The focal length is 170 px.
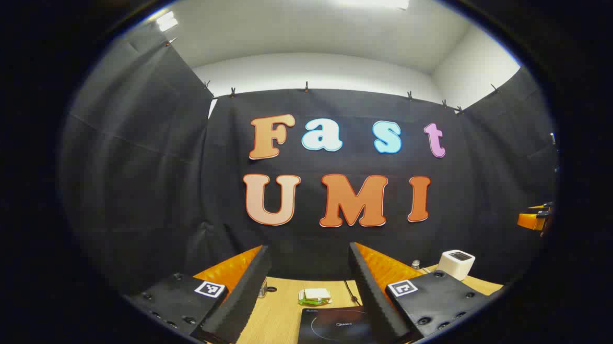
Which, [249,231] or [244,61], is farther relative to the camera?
[244,61]

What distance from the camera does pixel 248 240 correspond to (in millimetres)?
796

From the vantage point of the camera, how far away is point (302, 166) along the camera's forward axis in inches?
32.68

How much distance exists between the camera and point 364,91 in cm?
88.8

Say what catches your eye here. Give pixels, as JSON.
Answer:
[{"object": "black induction cooktop", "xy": [337, 327]}, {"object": "thin cable", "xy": [354, 298]}, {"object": "table", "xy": [279, 315]}, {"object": "white box", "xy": [456, 263]}]

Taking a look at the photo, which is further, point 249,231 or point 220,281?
point 249,231

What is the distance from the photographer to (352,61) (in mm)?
2021

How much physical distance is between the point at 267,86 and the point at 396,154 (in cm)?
202.3

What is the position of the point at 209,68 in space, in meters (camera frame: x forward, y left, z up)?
(2.165, 1.844, 2.233)

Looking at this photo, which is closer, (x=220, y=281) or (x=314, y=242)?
(x=220, y=281)

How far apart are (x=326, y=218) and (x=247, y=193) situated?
0.42 metres

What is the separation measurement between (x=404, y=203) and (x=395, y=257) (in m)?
0.34

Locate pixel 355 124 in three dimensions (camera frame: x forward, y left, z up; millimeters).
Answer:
(843, -268, 293)

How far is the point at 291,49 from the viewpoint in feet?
6.94

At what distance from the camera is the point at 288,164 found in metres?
0.84

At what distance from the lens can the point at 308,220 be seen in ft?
2.61

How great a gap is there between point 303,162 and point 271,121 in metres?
0.33

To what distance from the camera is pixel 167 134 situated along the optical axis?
0.53 meters
